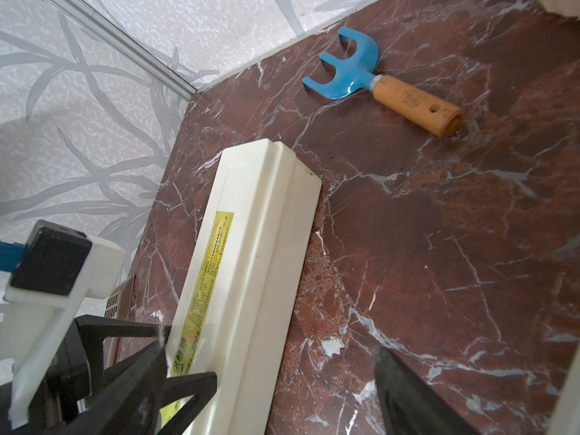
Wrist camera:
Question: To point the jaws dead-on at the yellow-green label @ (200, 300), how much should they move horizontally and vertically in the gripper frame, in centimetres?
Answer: 6.0 cm to the left, 7.1 cm down.

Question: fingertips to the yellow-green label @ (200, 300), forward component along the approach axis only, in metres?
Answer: About 0.102 m.

